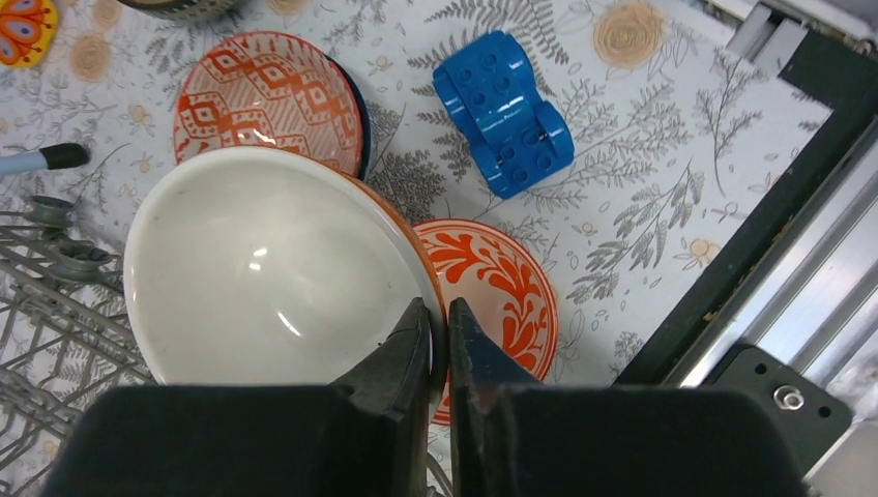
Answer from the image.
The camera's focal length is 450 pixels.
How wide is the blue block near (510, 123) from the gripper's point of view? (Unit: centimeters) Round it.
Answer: 5
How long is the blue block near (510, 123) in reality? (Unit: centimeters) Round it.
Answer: 9
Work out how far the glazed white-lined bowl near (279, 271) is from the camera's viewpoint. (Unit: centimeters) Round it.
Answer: 17
